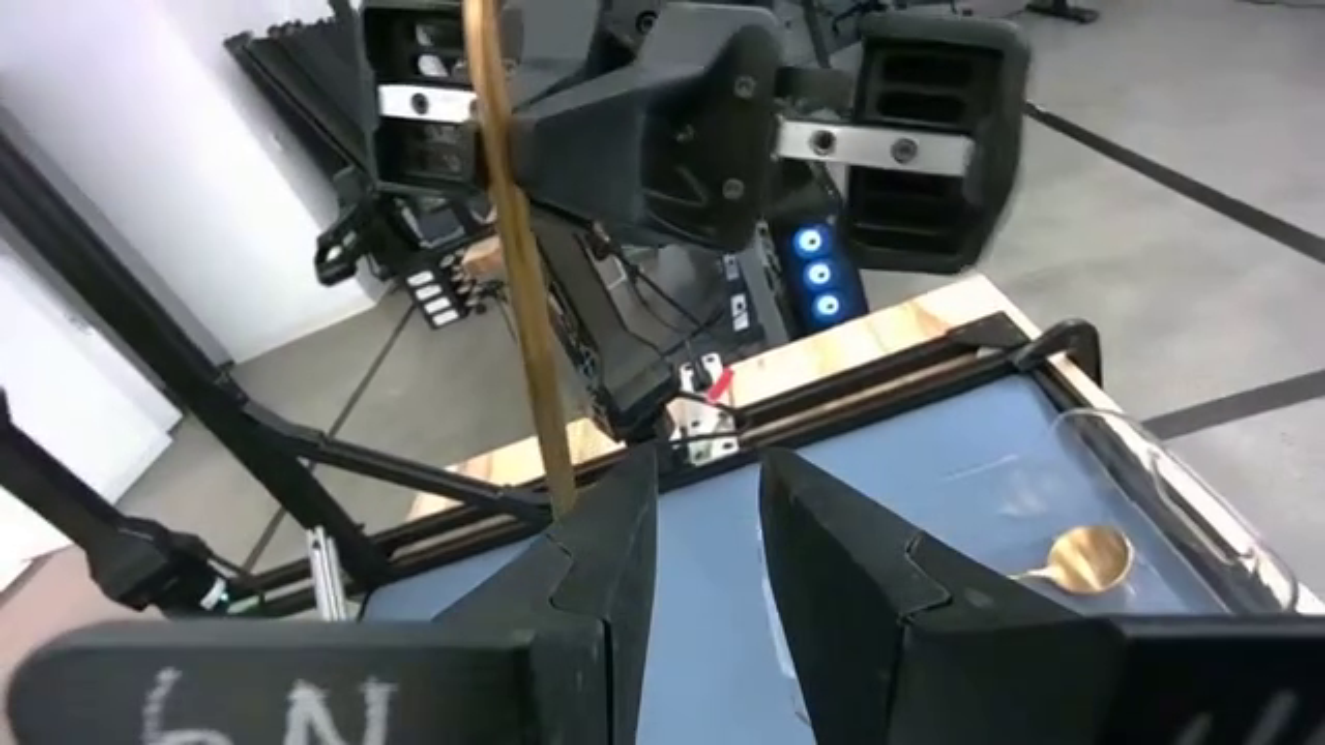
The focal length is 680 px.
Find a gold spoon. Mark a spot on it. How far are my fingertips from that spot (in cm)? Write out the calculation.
Where the fingertips would meet: pixel (723, 481), depth: about 10.9 cm
Gold spoon: pixel (1087, 568), depth: about 44.5 cm
Forward = object depth - fingertip depth = 44.5 - 10.9 = 33.6 cm
Right of the fingertips: about 27.6 cm
Down from the fingertips: about 11.6 cm
Total distance = sqrt(forward^2 + right^2 + down^2) = sqrt(33.6^2 + 27.6^2 + 11.6^2) = 45.0 cm
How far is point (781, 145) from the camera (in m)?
0.175
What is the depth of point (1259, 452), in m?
1.347
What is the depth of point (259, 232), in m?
4.088
